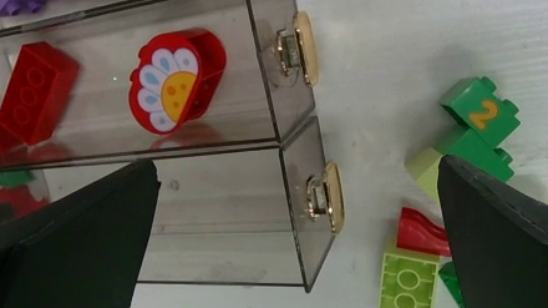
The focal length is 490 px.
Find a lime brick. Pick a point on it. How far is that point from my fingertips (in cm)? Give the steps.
Where the fingertips would meet: at (296, 168), depth: about 14.9 cm
Lime brick: at (407, 291), depth: about 28.7 cm
Ahead = object depth - fingertip depth = 28.7 - 14.9 = 13.8 cm
Right of the fingertips: about 6.0 cm
Down from the fingertips: about 9.0 cm
Total distance = sqrt(ahead^2 + right^2 + down^2) = sqrt(13.8^2 + 6.0^2 + 9.0^2) = 17.5 cm
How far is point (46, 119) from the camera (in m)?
0.338
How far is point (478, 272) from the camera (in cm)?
11.2
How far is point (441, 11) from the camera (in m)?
0.267
